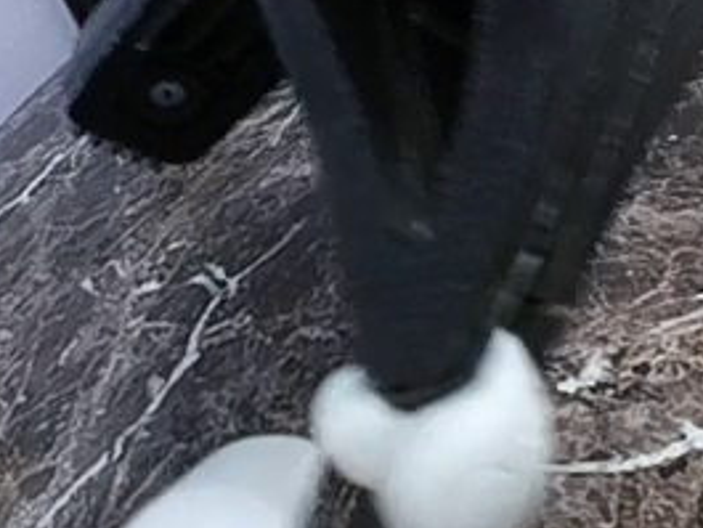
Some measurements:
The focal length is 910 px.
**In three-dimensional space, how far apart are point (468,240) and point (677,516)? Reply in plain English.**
The actual distance between point (468,240) and point (677,516) is close to 15.7 cm.

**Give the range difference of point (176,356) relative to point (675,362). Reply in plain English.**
Subtracting the depth of point (675,362) from that of point (176,356) gives 9.9 cm.

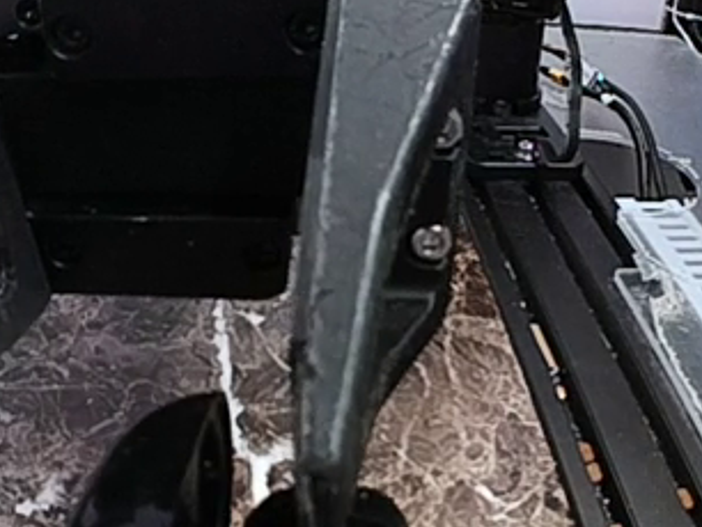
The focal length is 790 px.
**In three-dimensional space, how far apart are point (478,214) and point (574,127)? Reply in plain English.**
The actual distance between point (478,214) and point (574,127) is close to 7.7 cm.

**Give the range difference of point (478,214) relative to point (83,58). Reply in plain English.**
Subtracting the depth of point (83,58) from that of point (478,214) gives 27.3 cm.

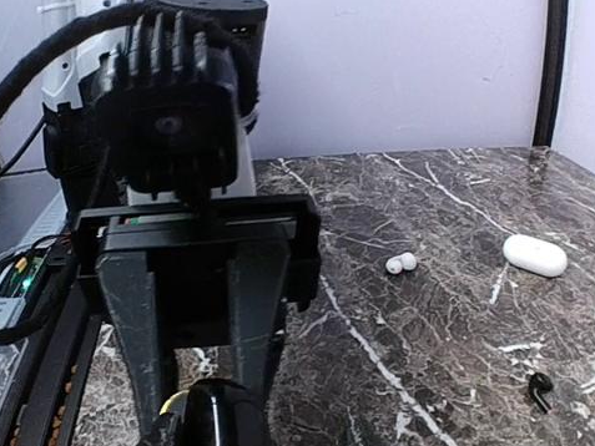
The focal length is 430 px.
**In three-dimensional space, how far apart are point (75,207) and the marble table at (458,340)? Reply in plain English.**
The actual distance between point (75,207) and the marble table at (458,340) is close to 38.7 cm.

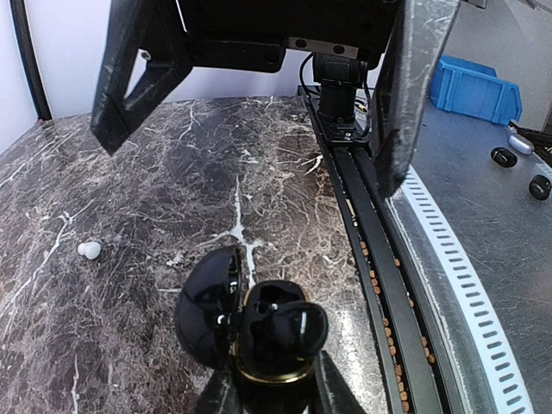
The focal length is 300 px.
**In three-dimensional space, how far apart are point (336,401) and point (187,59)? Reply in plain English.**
The actual distance between point (336,401) and point (187,59) is close to 16.0 cm.

